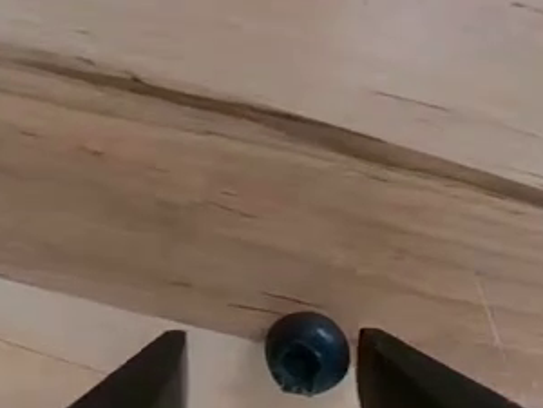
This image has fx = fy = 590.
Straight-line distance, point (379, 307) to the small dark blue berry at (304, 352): 0.018 meters.
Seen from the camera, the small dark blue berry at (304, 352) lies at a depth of 0.107 meters.
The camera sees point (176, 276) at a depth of 0.107 meters.
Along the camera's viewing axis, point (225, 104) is 0.095 meters out.
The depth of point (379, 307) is 0.114 meters.
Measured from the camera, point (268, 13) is 0.090 meters away.
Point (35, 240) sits 0.102 meters from the camera.
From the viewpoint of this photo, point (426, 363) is 0.089 meters away.
